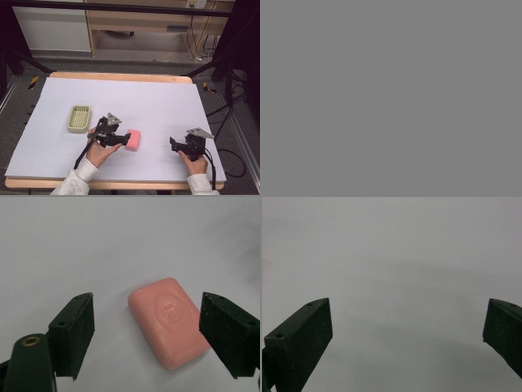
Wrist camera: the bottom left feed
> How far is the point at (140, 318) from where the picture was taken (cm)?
Looks like 16.2 cm.
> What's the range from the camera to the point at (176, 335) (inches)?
Somewhere near 5.8 in.
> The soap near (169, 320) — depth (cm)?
Roughly 15.4 cm.
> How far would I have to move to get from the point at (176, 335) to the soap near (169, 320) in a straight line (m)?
Around 0.014 m.
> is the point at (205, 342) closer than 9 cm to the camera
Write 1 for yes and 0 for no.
0
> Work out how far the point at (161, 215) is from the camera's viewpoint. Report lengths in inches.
I'd estimate 10.7 in.
